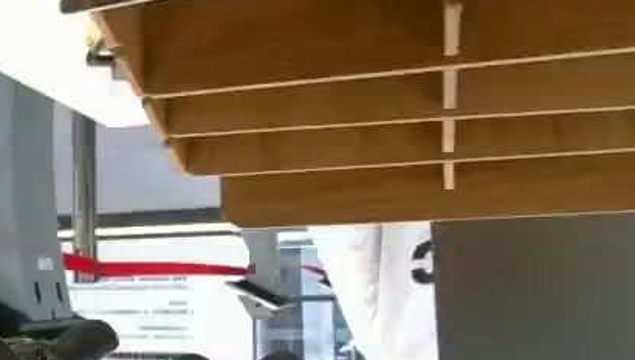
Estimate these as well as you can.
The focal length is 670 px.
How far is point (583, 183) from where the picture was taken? about 27.8 cm
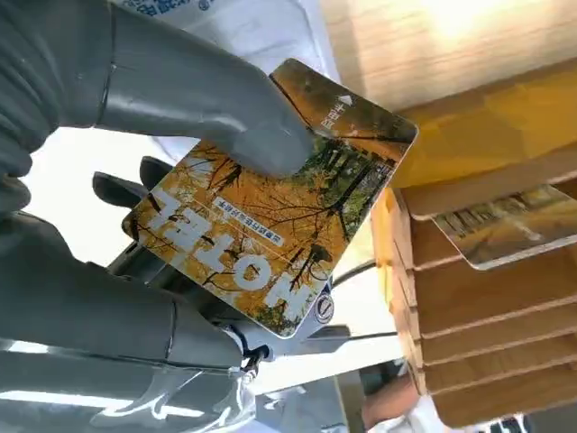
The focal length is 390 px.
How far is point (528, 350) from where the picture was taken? about 24.2 cm
